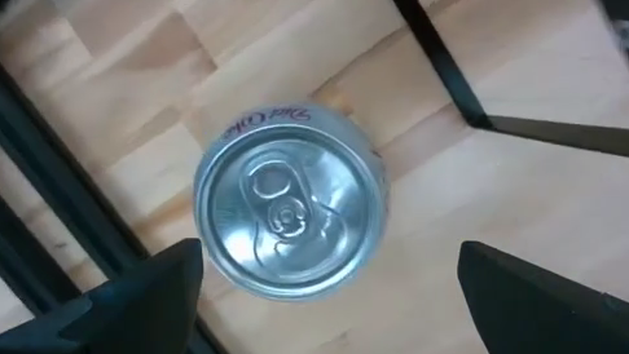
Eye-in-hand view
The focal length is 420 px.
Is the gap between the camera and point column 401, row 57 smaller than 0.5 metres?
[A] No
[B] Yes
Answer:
B
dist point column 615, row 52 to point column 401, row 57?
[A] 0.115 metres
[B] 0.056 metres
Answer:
A
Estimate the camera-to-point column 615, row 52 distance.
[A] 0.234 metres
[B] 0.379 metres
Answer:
A
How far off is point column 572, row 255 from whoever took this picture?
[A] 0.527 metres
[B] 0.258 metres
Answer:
B
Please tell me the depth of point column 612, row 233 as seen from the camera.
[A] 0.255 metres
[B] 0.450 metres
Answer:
A
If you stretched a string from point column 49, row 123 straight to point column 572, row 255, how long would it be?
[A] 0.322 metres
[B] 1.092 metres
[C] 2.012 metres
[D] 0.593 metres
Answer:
A
